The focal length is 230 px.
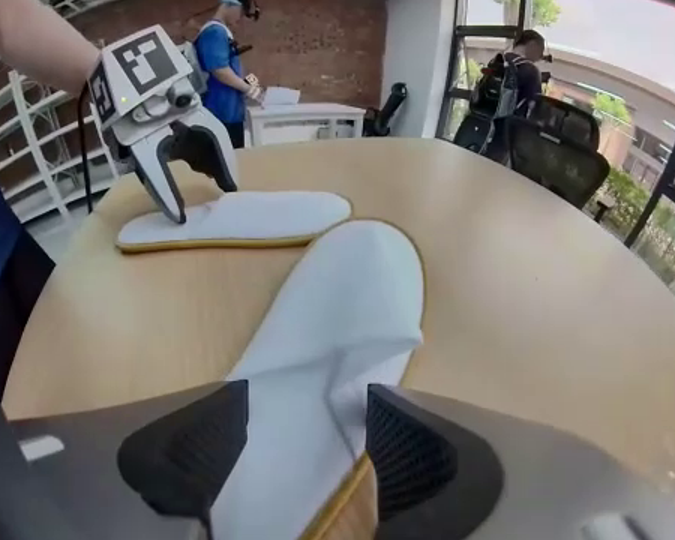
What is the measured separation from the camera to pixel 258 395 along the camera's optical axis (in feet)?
0.314

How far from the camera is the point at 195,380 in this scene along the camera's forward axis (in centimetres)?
10.8

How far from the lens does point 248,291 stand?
16.2 centimetres

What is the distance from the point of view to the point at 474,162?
54.7 cm

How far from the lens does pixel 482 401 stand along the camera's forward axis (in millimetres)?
125

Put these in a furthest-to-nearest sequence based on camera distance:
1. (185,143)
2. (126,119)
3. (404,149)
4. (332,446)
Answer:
(404,149), (185,143), (126,119), (332,446)

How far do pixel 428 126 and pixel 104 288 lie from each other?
3.486m

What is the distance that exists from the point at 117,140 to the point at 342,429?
0.299 metres

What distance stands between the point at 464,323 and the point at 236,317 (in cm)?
16.8

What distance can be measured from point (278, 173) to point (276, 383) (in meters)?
0.349

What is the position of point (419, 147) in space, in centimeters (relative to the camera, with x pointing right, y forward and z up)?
(23.6, 58.2, 34.3)

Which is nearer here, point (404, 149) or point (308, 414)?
point (308, 414)

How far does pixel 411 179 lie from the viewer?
38.5 cm

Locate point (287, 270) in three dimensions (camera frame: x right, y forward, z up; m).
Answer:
(-0.042, 0.183, -0.001)

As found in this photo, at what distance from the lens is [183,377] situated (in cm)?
10.7

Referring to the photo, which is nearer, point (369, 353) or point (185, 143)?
point (369, 353)

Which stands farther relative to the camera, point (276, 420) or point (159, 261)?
point (159, 261)

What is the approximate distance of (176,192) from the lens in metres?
0.194

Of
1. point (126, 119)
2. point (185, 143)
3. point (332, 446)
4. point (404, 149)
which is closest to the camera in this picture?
point (332, 446)

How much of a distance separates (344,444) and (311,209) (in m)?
0.215

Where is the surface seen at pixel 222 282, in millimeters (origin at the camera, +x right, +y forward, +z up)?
(-91, 165, -10)

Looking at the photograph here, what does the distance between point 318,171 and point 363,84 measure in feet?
12.226

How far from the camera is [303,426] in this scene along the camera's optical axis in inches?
3.57
